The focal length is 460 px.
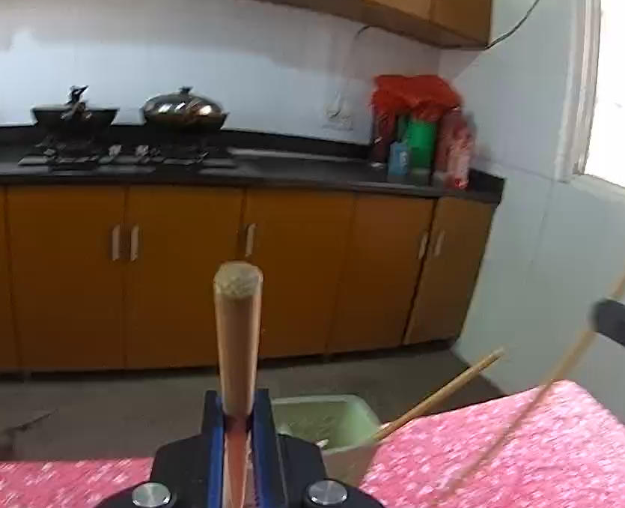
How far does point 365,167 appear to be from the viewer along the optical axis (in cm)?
207.0

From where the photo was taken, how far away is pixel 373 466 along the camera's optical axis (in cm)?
50.8

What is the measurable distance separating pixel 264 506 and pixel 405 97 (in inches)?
85.53

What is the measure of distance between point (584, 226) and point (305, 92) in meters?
1.351

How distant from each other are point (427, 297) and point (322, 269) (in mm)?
575

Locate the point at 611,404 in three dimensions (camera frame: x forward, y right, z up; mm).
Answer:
(1452, 1196, -540)

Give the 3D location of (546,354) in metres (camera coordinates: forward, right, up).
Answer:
(1.729, 0.998, -0.390)

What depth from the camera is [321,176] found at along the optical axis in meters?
1.679

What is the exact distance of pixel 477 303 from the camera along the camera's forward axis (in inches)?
83.27

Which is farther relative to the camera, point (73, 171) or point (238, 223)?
point (238, 223)

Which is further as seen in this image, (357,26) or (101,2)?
(357,26)

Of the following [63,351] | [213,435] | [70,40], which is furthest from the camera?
[70,40]

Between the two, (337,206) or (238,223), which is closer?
(238,223)

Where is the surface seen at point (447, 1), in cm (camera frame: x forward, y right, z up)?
(179.7, 64.6, 113.6)

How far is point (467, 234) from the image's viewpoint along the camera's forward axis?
1.978 m

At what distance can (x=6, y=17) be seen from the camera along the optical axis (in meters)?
1.387

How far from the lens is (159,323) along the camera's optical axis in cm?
151.2

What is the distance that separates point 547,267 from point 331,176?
97.4 cm

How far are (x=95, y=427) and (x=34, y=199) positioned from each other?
747 millimetres

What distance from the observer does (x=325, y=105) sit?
212.6 cm

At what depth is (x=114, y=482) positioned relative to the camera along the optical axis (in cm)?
39.6

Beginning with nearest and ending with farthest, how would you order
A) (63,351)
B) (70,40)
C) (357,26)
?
1. (63,351)
2. (70,40)
3. (357,26)

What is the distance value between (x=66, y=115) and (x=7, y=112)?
53.1cm
